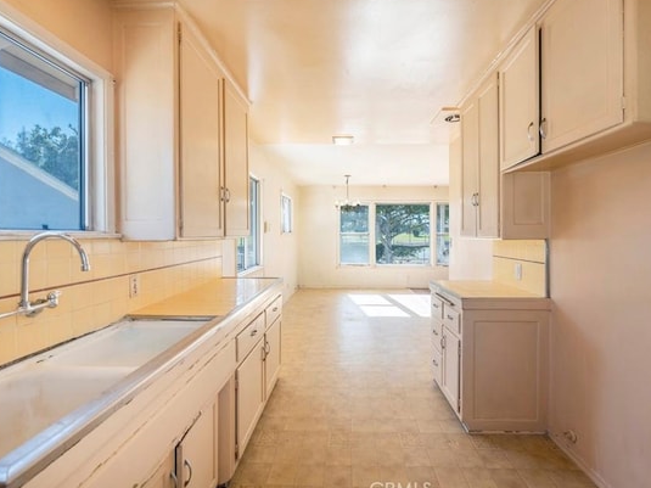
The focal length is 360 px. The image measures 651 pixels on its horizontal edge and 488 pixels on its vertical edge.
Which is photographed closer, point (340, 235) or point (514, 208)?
point (514, 208)

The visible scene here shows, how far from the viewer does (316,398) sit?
3.00 metres

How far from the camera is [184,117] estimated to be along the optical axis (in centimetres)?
195

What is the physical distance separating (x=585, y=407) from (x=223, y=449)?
79.8 inches

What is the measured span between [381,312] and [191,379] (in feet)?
16.7

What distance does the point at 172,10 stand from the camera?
71.5 inches

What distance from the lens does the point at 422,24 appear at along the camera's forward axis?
6.34 ft

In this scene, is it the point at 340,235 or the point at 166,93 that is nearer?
the point at 166,93

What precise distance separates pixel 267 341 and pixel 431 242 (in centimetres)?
691

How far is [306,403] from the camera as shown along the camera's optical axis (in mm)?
2911

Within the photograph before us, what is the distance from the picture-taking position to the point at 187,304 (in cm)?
218

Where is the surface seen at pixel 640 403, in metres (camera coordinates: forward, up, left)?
(1.65, -0.74, -1.46)

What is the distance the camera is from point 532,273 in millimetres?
2579

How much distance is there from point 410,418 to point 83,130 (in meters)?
2.72

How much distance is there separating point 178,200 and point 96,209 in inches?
14.7

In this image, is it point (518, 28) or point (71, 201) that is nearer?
point (71, 201)

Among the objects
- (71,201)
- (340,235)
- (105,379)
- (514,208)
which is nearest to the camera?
(105,379)

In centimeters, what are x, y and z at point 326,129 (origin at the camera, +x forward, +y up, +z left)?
(379, 120, -1)

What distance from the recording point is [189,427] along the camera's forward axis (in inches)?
57.5

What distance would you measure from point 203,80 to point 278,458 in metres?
2.33

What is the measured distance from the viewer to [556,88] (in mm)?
1734

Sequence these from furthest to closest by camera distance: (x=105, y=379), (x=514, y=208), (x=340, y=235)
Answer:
1. (x=340, y=235)
2. (x=514, y=208)
3. (x=105, y=379)

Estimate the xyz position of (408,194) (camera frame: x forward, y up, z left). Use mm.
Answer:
(8804, 1221, -2027)
